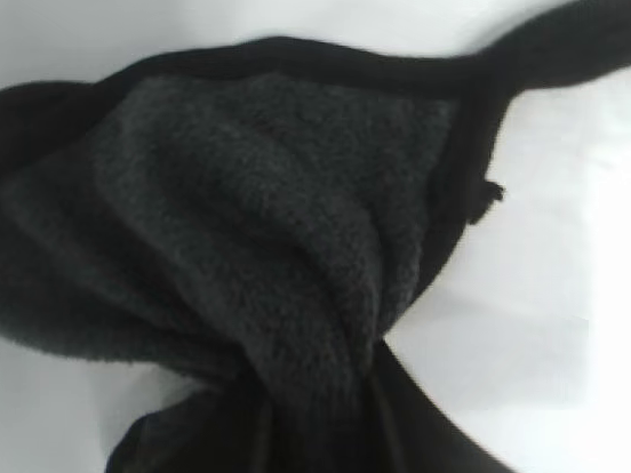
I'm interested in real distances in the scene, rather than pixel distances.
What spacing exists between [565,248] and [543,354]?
26 millimetres

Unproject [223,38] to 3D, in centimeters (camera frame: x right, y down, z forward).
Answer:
(-2.2, -4.8, 14.2)

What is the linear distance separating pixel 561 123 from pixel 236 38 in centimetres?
7.9

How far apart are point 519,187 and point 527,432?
60mm

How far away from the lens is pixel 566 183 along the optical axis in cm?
13.8

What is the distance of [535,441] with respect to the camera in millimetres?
146

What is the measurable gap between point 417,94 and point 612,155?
4.7 centimetres

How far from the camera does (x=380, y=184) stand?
0.126m

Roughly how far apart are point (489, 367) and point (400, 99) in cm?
6.9

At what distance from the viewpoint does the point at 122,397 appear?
0.527 ft

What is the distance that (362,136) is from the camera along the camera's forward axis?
0.426 feet

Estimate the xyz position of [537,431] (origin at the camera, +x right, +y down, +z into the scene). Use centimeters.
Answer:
(5.4, 4.8, 14.6)

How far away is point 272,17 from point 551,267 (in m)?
0.089

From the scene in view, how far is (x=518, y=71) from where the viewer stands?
0.132m

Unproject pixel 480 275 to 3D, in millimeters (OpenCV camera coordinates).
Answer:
(40, 10, 144)

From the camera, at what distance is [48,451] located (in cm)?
16.6

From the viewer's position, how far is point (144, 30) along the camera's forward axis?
145mm

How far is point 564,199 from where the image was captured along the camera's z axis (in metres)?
0.139
